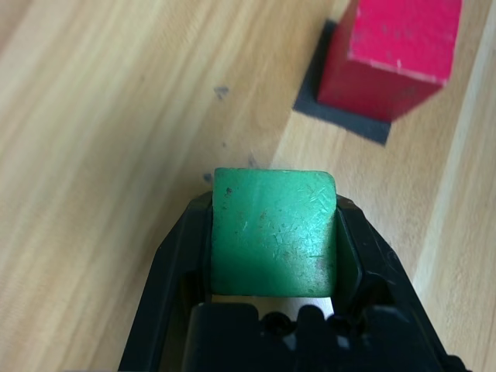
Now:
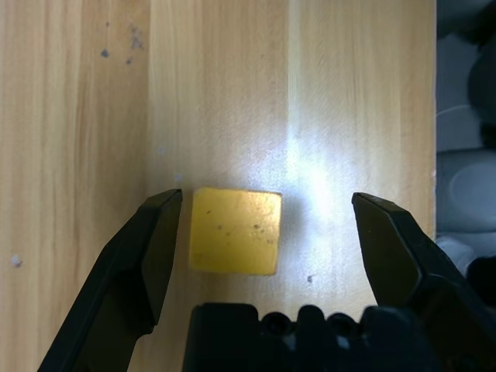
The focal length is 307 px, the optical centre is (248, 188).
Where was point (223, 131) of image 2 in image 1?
hidden
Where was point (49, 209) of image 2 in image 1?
[94, 350]
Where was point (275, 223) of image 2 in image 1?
moved
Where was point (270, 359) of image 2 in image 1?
on the gripper
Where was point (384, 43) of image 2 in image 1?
out of view
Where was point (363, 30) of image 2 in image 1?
out of view
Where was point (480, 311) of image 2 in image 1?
on the gripper
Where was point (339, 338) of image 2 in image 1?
on the gripper
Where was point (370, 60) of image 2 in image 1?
out of view
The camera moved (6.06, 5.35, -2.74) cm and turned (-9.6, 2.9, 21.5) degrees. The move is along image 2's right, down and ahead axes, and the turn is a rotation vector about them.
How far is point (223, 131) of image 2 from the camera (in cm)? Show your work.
Same point in image 1: hidden, so can't triangulate
Depth by eye ≈ 16.7 cm
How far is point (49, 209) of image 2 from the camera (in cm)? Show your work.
Same point in image 1: (94, 350)
Lens distortion: small
Without the rotation = (94, 350) rotated by (9.6, -2.9, -21.5) degrees = (145, 336)
Shift in y = 336 - 209 = 127 px
Pixels from centre = 336 - 188 = 148 px
Depth = (focal length * move down - pixels from centre * move ahead) / shift = (307 * 5.35 - 148 * (-2.74)) / 127 = (1642.45 - (-405.52)) / 127 = 2047.97 / 127 = 16.1 cm
